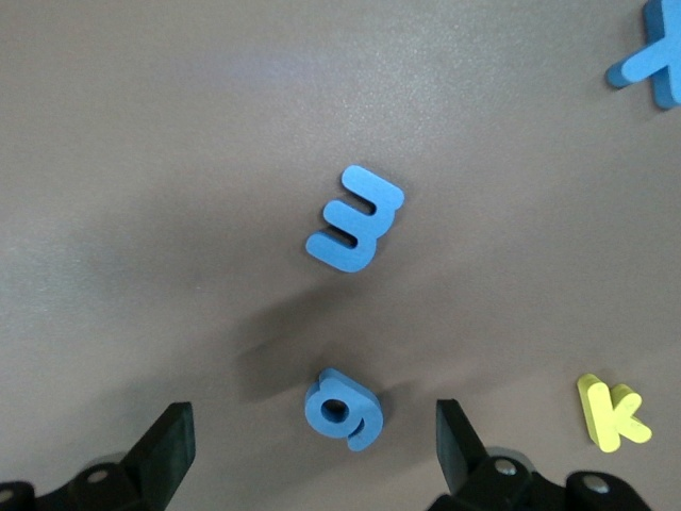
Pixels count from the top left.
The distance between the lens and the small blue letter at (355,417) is 163 mm.
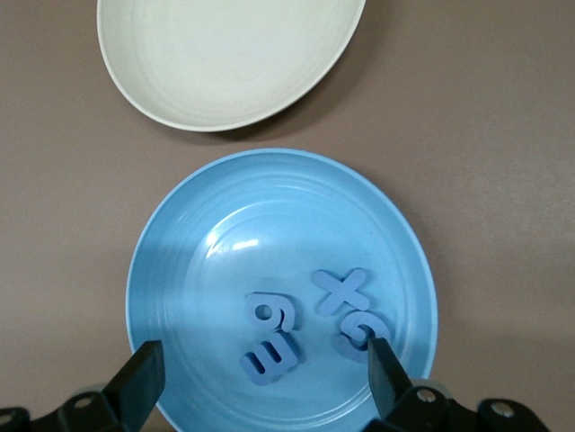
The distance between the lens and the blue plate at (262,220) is 240 mm.
